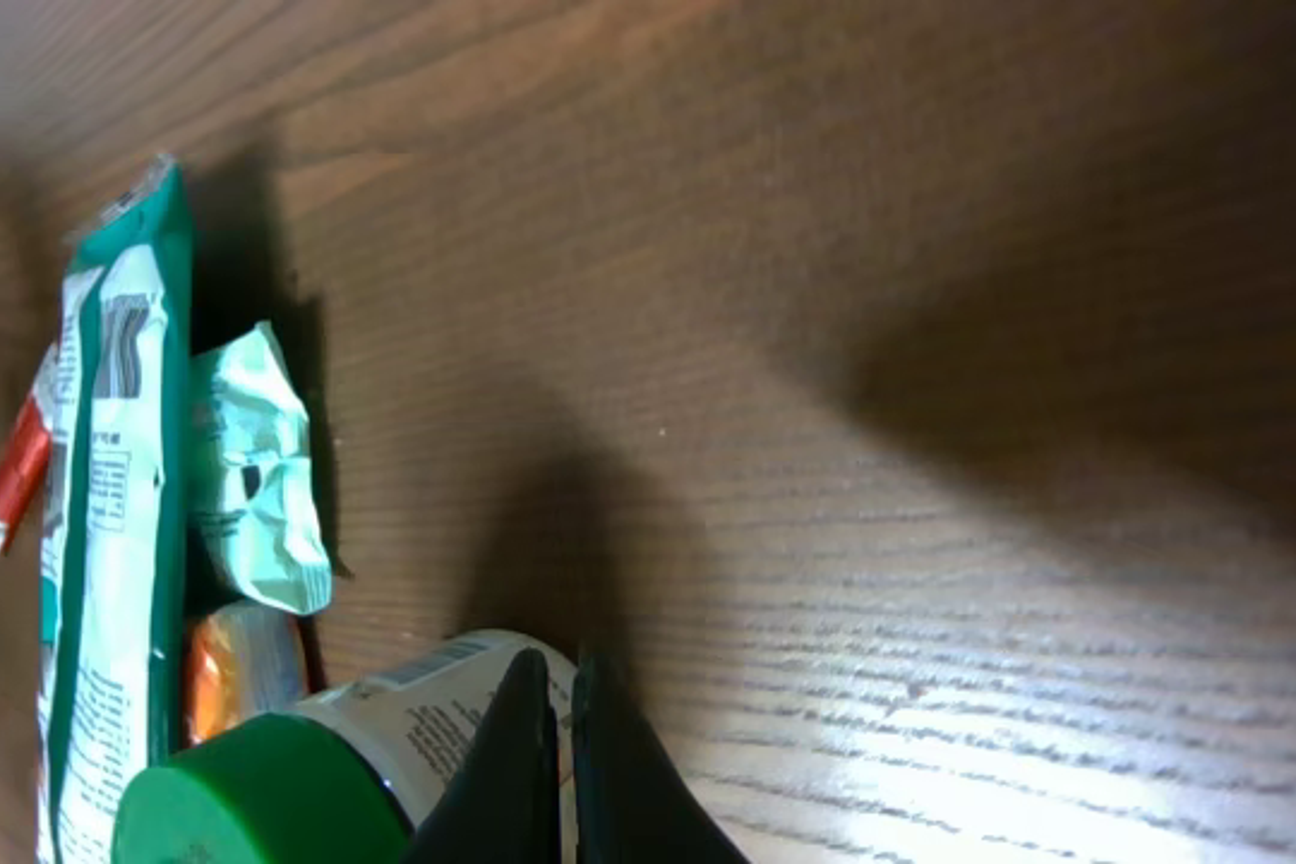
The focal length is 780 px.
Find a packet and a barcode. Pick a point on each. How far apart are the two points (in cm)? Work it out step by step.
Packet: pixel (250, 457), depth ≈ 22.1 cm
Barcode: pixel (116, 380), depth ≈ 22.6 cm
Gap in the image plane ≈ 4.7 cm
Depth gap = 22.6 - 22.1 = 0.5 cm
Straight-line distance = sqrt(gap in the image plane^2 + depth gap^2) = sqrt(4.7^2 + 0.5^2) = 4.7 cm
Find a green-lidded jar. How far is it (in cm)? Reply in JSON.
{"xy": [308, 788], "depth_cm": 11.5}
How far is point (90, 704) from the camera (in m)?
0.23
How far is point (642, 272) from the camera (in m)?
0.16
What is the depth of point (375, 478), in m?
0.22
